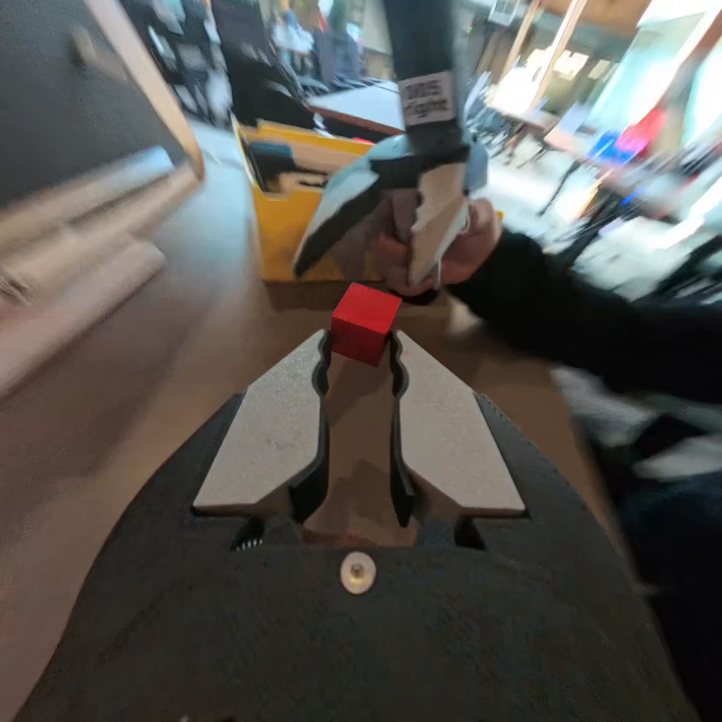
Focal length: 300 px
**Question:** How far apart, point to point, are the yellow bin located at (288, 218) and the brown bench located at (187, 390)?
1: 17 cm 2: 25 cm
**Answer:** 1

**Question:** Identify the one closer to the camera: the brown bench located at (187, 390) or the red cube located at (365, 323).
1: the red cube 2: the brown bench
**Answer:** 1

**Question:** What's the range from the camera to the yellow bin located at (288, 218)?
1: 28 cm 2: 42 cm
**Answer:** 1

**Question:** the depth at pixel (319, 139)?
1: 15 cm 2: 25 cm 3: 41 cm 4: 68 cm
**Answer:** 3

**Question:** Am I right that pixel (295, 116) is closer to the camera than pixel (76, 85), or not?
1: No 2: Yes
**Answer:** 1

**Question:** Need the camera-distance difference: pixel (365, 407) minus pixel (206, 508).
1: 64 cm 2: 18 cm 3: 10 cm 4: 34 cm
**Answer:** 2

